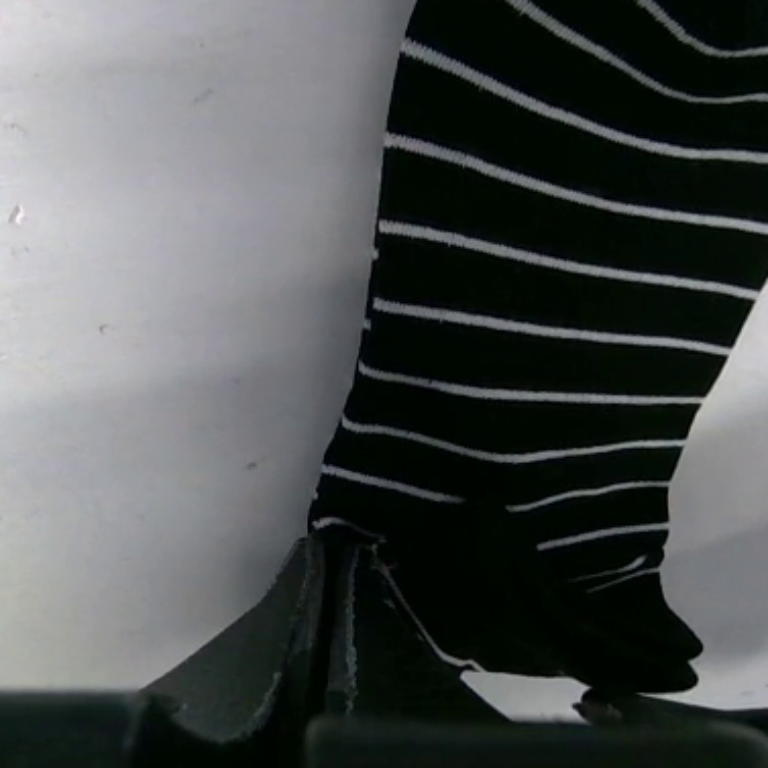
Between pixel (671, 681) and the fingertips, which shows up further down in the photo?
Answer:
pixel (671, 681)
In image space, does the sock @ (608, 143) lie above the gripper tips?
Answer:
yes
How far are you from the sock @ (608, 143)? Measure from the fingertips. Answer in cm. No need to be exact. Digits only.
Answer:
9
